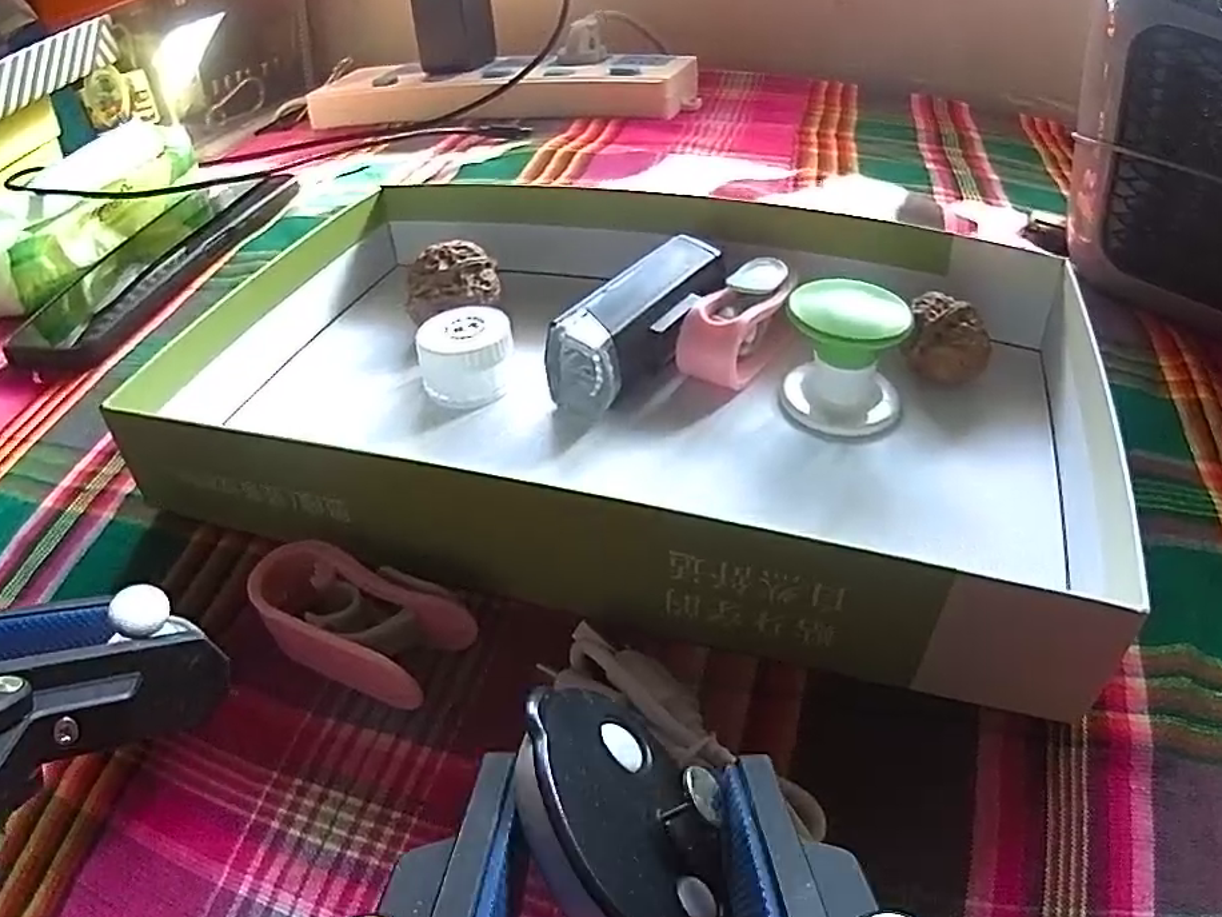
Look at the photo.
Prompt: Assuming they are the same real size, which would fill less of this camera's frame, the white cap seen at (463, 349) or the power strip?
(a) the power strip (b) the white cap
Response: a

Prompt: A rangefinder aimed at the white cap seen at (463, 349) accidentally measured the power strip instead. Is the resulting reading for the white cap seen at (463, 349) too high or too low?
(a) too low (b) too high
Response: b

